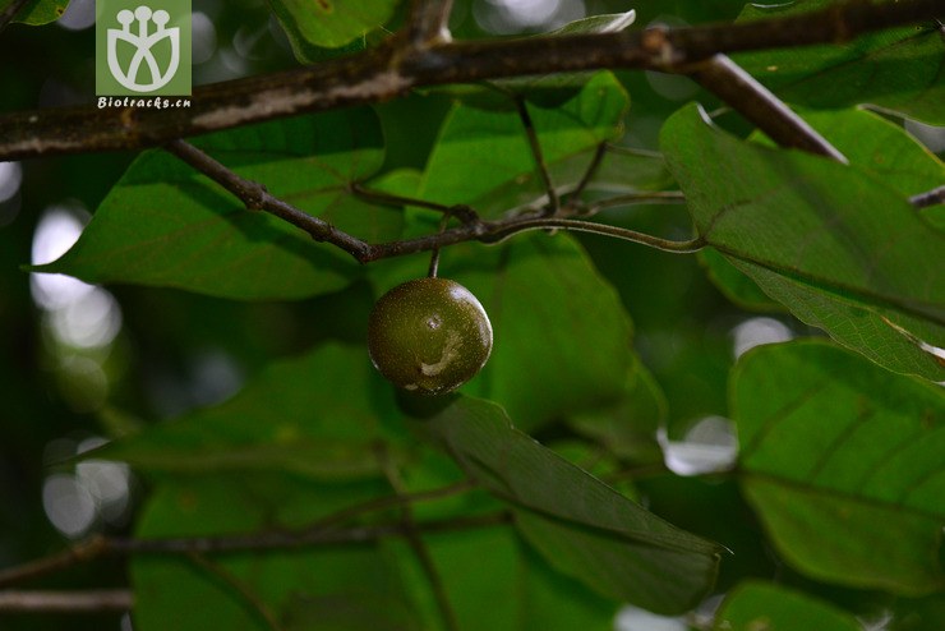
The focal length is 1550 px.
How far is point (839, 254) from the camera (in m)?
0.248
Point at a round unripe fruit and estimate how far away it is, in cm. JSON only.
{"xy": [429, 335], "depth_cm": 27.4}
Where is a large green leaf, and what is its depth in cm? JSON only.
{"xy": [233, 234], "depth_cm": 32.5}
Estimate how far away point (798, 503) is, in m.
0.404
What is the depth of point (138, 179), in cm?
30.7
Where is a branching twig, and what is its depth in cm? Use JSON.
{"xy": [416, 244], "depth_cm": 26.3}
